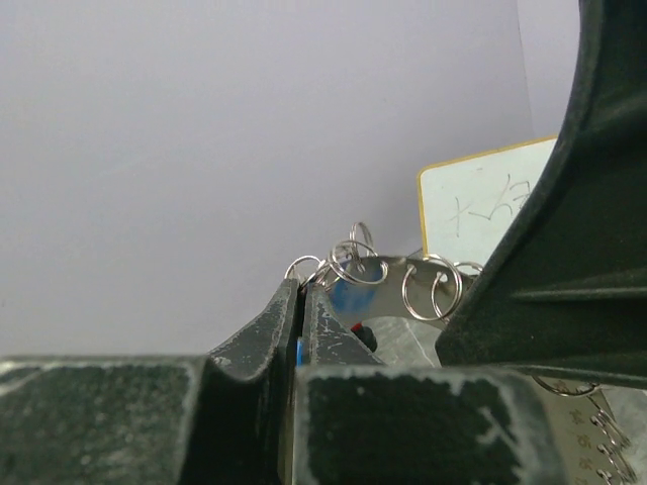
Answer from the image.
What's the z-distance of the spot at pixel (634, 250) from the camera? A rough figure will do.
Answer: 9 cm.
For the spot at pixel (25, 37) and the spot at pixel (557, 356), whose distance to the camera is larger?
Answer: The spot at pixel (25, 37).
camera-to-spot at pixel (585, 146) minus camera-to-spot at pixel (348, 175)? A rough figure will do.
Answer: -55 cm.
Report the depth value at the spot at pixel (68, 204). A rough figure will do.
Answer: 51 cm.
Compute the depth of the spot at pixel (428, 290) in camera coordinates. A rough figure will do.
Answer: 14 cm.
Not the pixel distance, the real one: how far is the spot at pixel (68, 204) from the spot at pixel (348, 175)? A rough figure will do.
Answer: 40 cm.
